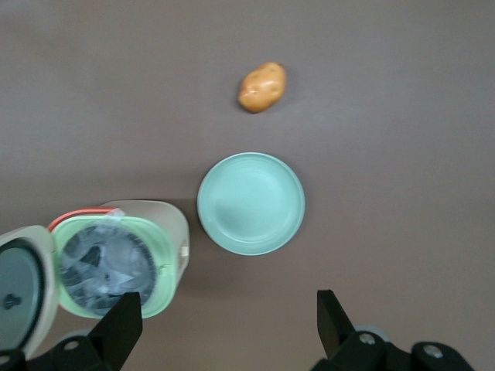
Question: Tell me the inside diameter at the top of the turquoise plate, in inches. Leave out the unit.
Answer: 7.5

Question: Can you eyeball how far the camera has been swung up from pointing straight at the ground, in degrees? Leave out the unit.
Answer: 9

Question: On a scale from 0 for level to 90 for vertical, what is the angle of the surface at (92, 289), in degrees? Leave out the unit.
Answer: 3

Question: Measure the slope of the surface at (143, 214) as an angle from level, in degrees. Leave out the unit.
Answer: 88

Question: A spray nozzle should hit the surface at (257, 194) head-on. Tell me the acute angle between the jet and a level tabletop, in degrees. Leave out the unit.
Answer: 90

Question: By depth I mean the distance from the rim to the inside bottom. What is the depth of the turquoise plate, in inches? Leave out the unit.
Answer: 0.7

